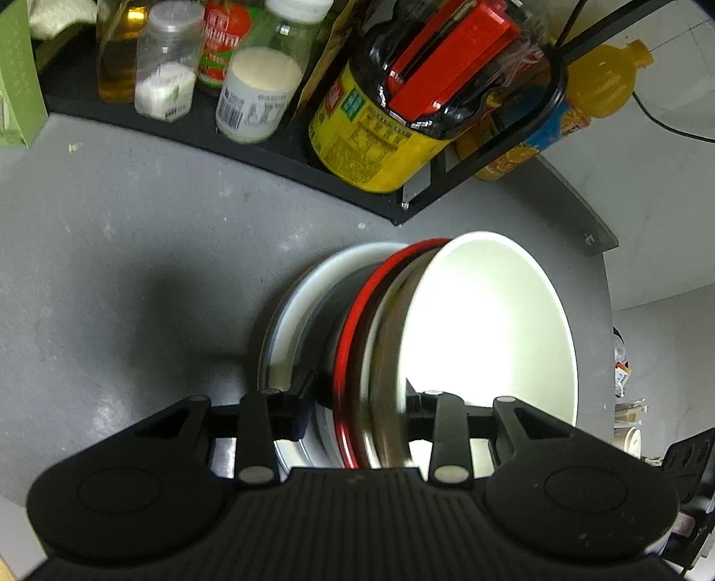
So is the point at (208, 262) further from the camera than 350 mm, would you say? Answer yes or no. No.
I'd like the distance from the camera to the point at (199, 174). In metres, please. 0.223 m.
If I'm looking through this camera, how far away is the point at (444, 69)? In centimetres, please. 14.9 cm.
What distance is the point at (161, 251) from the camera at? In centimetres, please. 20.0 cm.
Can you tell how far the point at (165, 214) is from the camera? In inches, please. 8.1 in.
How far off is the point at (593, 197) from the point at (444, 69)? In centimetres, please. 51.6 cm.
